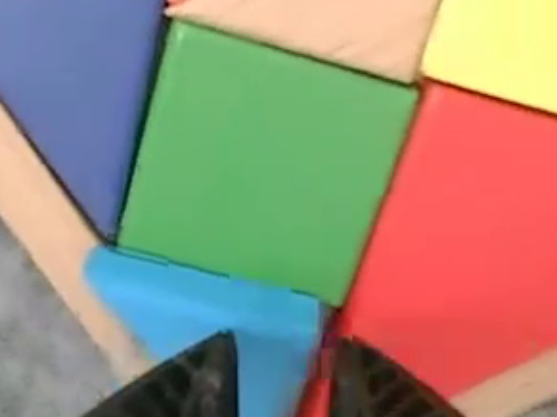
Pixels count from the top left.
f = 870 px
camera depth of the surface at (87, 167): 0.128 meters
spatial distance the surface at (370, 131) to the surface at (163, 238): 0.035 meters
real distance the surface at (152, 188) to the surface at (75, 257): 0.016 meters
the surface at (75, 257) z-depth: 0.133 meters
the surface at (129, 270) depth (from camera): 0.132 meters
distance camera to the surface at (152, 188): 0.129 meters
